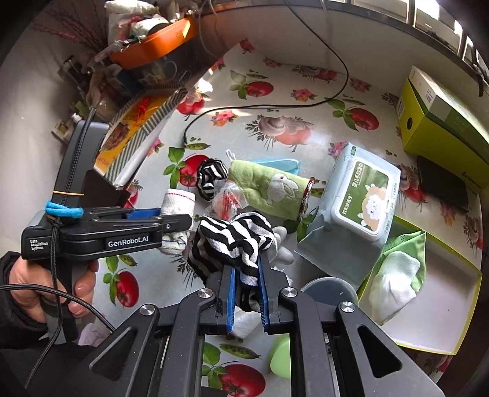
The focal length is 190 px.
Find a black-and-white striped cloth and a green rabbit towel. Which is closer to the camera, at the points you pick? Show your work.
Black-and-white striped cloth: at (213, 170), depth: about 28.2 cm
Green rabbit towel: at (279, 193), depth: about 23.0 cm
Comparison: 23.0 < 28.2
Answer: green rabbit towel
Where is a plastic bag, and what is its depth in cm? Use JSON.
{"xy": [228, 199], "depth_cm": 23.3}
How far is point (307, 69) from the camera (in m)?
0.381
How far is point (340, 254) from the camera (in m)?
0.187
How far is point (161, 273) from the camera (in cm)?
26.6
